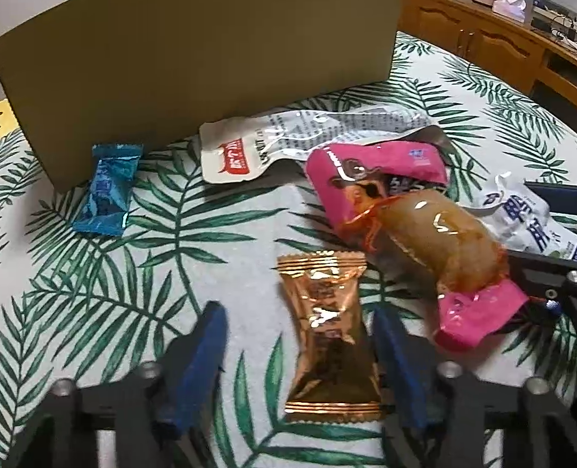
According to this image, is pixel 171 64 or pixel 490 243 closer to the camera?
pixel 490 243

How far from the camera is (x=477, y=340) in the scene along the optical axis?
87 millimetres

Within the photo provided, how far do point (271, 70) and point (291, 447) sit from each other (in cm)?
22.6

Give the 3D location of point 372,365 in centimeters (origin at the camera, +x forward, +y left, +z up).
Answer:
(10.5, -3.0, -4.8)

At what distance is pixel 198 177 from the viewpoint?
18.5 centimetres

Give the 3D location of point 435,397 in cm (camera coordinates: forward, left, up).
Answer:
(6.7, -3.8, -4.3)

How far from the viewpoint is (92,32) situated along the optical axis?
122mm

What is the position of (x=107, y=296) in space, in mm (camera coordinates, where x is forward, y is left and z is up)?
(134, 89, -31)

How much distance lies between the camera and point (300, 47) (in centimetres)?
20.2

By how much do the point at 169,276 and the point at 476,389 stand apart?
0.435 ft

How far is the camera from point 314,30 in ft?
0.641

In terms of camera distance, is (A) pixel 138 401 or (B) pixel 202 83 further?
(B) pixel 202 83

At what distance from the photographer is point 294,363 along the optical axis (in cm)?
11.5

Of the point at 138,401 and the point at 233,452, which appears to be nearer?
the point at 138,401

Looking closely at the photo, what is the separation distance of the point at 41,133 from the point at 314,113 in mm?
180

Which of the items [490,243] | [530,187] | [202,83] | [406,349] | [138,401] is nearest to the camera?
[138,401]

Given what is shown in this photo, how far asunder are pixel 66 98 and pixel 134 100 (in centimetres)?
4.6

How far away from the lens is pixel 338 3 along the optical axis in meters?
0.185

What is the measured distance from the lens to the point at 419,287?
13.4 centimetres

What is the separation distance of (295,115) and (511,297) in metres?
0.165

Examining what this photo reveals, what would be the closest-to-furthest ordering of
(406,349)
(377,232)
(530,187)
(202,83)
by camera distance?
(406,349) < (377,232) < (530,187) < (202,83)

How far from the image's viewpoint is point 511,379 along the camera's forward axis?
0.329 feet

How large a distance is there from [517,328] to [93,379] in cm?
19.5
